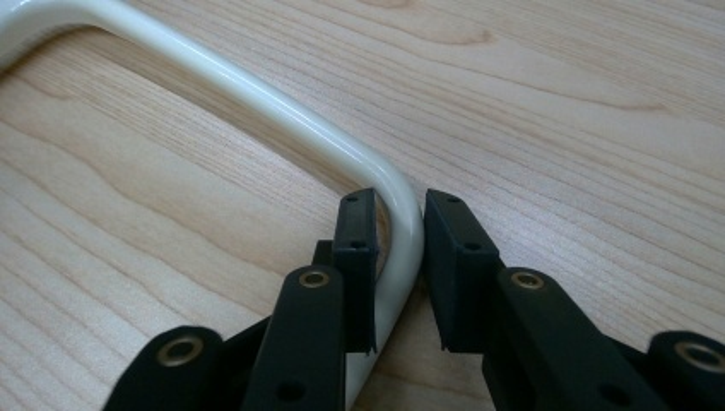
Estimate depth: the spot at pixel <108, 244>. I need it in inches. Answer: 4.4in, roughly.
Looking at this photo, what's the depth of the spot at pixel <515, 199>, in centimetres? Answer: 11.9cm or so.
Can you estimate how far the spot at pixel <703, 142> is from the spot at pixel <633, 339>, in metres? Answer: That's roughly 0.074m.
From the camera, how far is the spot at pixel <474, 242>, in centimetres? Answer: Roughly 7.6cm.
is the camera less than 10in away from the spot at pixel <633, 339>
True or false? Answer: true
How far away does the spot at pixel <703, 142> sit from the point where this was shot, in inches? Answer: Roughly 5.0in.
